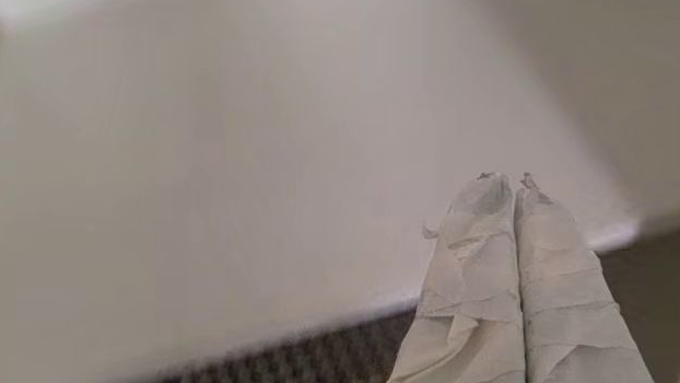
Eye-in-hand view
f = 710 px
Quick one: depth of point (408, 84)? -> It's roughly 609mm from the lens.
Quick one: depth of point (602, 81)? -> It's roughly 565mm from the lens.
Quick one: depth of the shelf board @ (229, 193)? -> It's roughly 549mm from the lens.
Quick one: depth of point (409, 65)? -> It's roughly 630mm from the lens.
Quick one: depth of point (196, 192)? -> It's roughly 556mm from the lens.
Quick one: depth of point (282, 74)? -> It's roughly 653mm from the lens.
